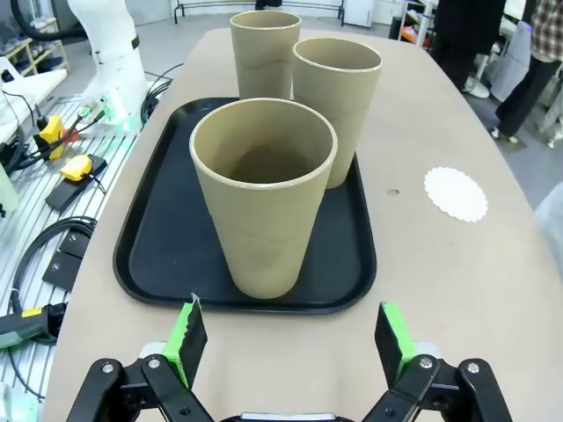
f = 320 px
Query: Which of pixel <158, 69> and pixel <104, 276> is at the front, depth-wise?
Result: pixel <104, 276>
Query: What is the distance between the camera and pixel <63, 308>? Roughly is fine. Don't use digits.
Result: fifteen inches
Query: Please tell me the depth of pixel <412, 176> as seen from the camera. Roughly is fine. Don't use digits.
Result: sixteen inches
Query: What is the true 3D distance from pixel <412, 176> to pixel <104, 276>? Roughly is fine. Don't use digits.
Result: fifteen inches
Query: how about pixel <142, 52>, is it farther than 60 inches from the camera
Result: yes
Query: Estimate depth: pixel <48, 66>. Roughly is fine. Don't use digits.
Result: eighty-seven inches
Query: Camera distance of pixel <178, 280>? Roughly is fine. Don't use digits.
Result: twelve inches
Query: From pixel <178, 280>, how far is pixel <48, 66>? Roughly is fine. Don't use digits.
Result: one hundred thirty inches
